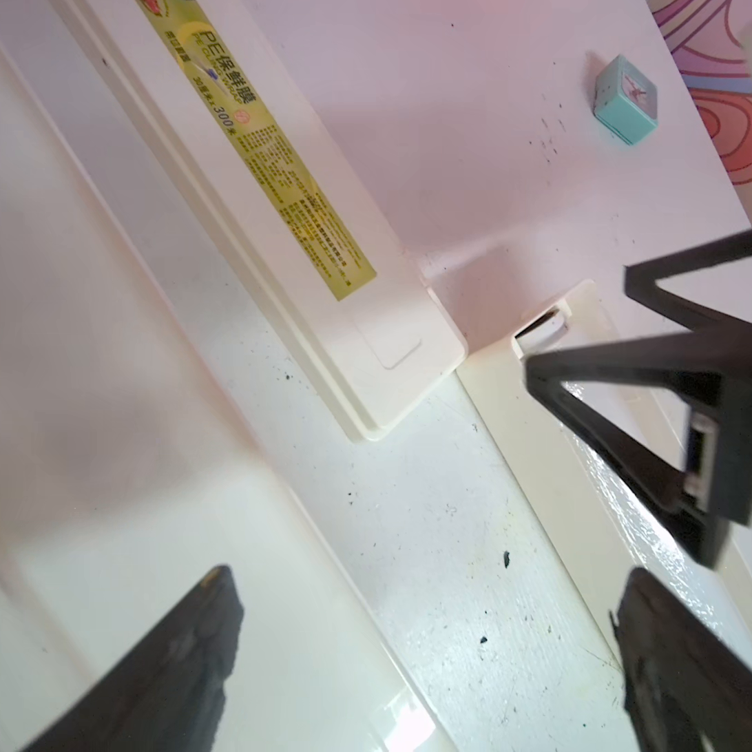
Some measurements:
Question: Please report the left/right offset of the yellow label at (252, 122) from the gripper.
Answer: 10 centimeters to the left, more or less.

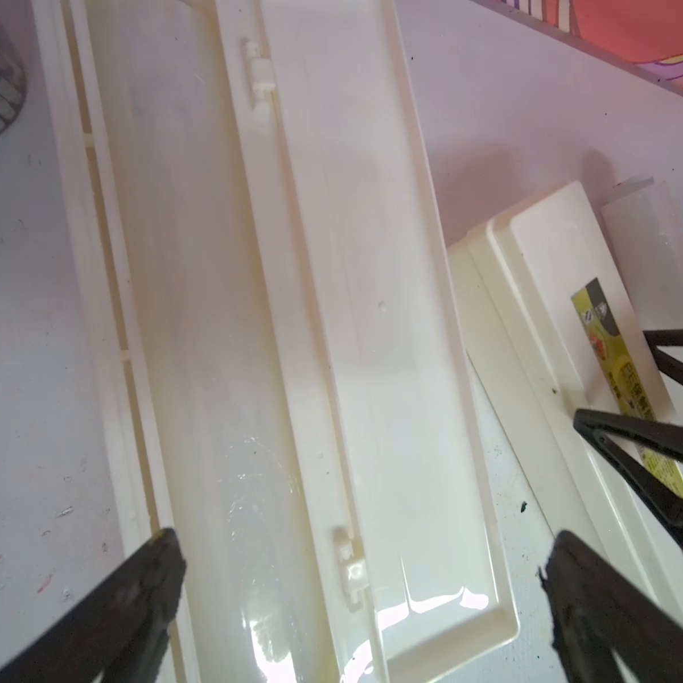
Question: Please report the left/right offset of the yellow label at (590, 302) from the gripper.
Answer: 15 centimeters to the right, more or less.

